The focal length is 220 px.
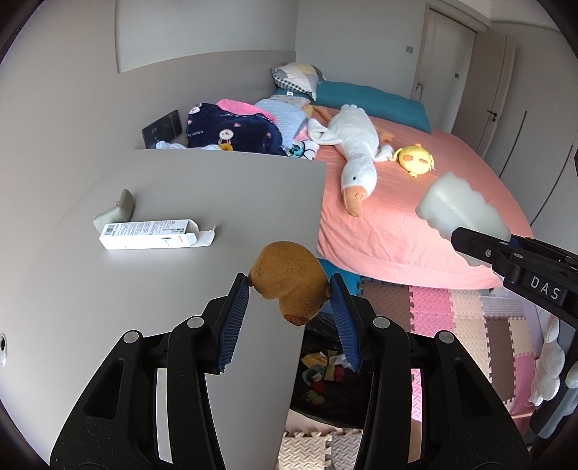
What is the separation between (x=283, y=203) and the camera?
324 millimetres

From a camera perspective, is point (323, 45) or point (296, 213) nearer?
point (296, 213)

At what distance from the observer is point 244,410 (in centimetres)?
13.9

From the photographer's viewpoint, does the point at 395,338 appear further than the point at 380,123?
No

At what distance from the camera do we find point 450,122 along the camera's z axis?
2.904 meters

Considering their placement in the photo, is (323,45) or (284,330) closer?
(284,330)

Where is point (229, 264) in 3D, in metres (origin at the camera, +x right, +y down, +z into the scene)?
(-0.068, 0.038, 0.245)

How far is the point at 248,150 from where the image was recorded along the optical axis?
1.880 ft

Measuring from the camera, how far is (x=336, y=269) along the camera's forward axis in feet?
3.750

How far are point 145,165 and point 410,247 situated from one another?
98.5cm

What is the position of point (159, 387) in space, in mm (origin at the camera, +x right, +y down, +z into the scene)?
(-117, 141, 136)

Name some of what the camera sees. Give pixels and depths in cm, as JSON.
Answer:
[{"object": "small grey-green wrapper", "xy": [116, 213], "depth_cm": 25.1}, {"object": "white carton", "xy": [148, 234], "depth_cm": 23.2}, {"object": "grey desk", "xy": [181, 188], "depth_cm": 33.8}]

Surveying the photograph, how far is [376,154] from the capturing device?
102.4 centimetres

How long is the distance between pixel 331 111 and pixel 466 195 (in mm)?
1634

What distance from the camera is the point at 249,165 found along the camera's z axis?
393 millimetres

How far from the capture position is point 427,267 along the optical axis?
922mm

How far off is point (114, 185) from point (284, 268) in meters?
0.447

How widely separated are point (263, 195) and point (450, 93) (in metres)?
4.607
